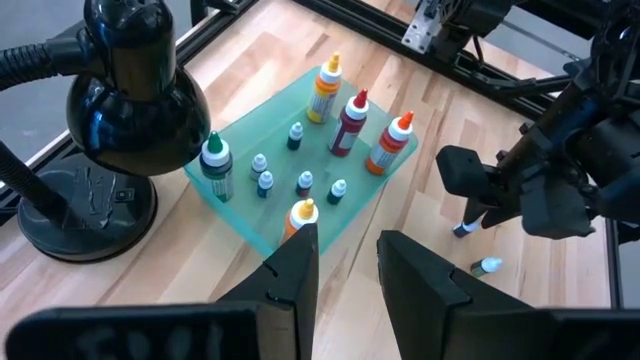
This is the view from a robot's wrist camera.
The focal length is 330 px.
remaining TCP advance to the tray at (x=262, y=214) (cm) ... 27.6
the tray at (x=262, y=214) left-right relation to gripper ... left
